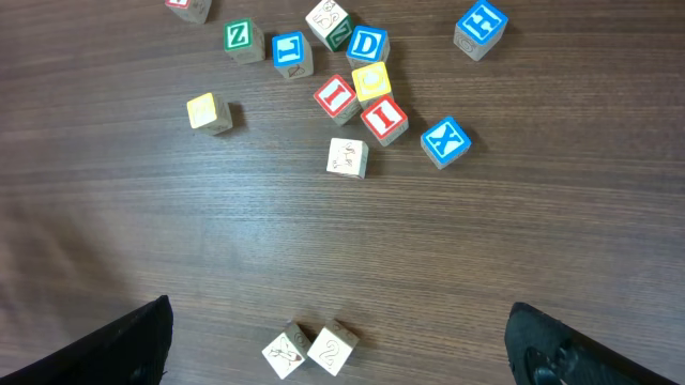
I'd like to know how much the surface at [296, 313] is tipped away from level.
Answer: 0°
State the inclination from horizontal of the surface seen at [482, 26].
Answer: 0°
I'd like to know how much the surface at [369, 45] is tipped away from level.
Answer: 1°
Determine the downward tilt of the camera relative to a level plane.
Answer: 76°
